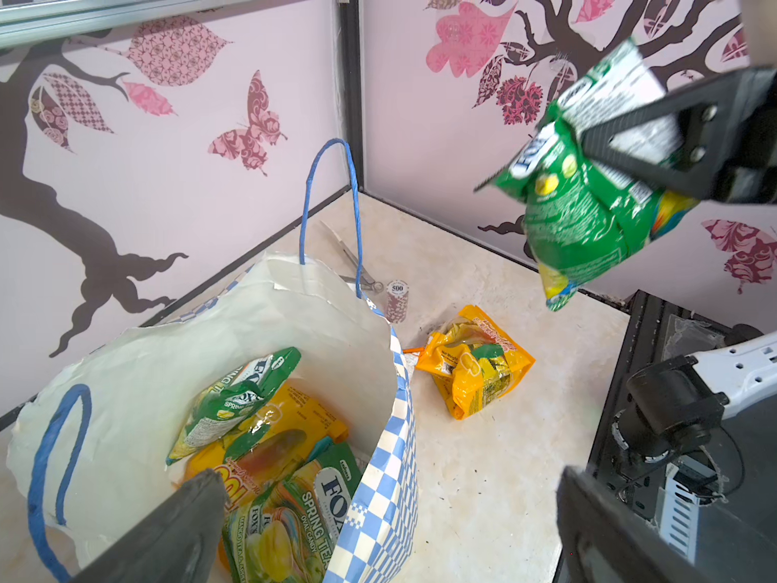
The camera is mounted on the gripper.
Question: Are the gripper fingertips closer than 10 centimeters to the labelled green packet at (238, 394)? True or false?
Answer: false

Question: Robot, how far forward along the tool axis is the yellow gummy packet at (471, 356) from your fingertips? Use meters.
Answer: I'd say 0.342 meters.

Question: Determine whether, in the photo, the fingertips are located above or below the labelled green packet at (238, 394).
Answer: In the photo, the fingertips are below the labelled green packet at (238, 394).

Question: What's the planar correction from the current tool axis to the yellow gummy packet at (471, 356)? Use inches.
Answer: In the end effector's frame, pointing the fingers straight at the yellow gummy packet at (471, 356) calls for a shift of 4.9 inches right and 8.2 inches down.

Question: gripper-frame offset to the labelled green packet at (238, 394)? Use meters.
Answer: Go 0.156 meters left, 0.167 meters down and 0.222 meters forward.

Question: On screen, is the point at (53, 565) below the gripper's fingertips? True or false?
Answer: True.

